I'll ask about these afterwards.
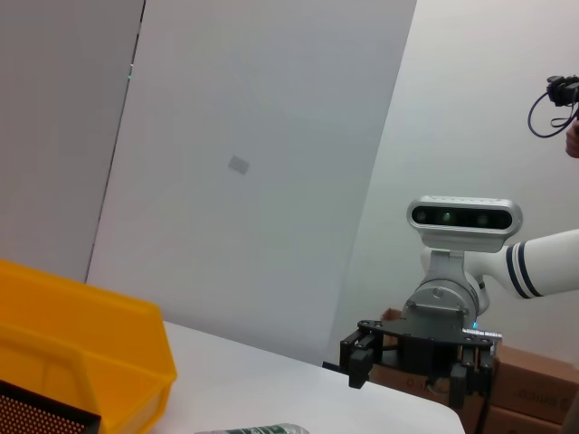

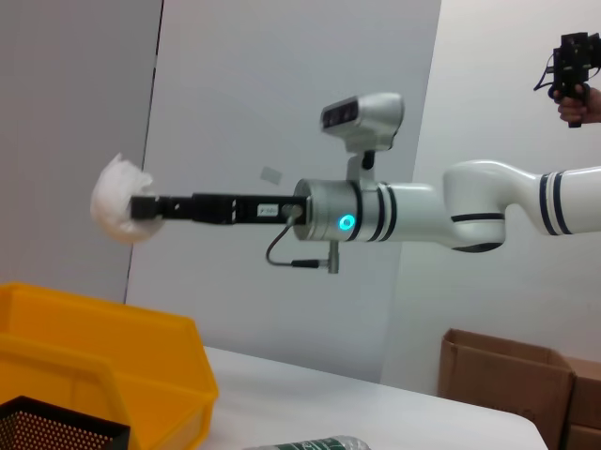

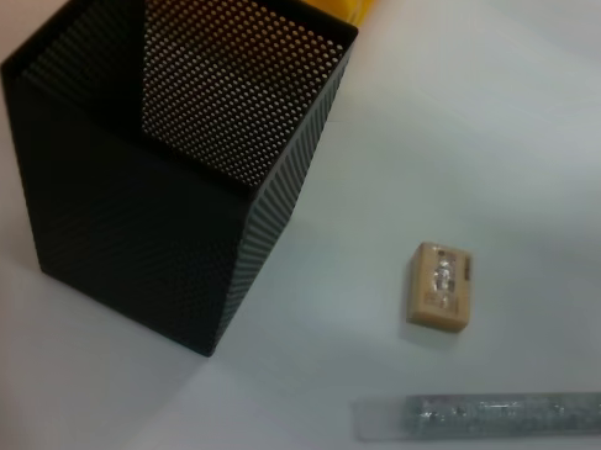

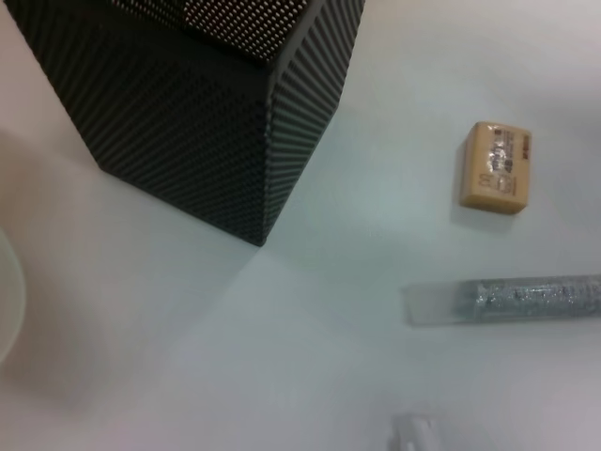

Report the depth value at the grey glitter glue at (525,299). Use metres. 0.20 metres.
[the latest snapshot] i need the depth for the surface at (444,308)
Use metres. 0.21 metres.
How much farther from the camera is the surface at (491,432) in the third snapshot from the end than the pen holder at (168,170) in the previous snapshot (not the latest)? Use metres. 0.46 metres.
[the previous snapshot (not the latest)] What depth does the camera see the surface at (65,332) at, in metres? 0.27 metres.
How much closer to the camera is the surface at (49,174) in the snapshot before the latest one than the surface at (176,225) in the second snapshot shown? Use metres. 0.65 metres.
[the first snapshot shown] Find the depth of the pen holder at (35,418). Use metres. 0.34 metres.
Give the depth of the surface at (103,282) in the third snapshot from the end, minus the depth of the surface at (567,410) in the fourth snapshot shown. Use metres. 0.61 metres.
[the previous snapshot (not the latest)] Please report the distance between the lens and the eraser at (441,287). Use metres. 0.30 metres.
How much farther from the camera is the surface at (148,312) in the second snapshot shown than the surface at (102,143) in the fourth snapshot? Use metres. 0.32 metres.
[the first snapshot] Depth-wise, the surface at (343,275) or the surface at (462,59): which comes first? The surface at (343,275).
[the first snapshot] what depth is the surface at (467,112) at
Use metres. 2.30 metres.
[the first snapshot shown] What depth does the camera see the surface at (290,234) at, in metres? 0.85 metres.
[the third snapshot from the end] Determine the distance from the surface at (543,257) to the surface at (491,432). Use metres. 2.09 metres.
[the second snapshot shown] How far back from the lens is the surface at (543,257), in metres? 2.55 metres.
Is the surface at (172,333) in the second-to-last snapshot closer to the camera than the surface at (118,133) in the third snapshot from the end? Yes.
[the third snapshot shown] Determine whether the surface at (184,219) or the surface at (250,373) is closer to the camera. The surface at (184,219).
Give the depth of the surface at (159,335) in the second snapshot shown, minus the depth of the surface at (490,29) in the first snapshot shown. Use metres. -1.73 metres.
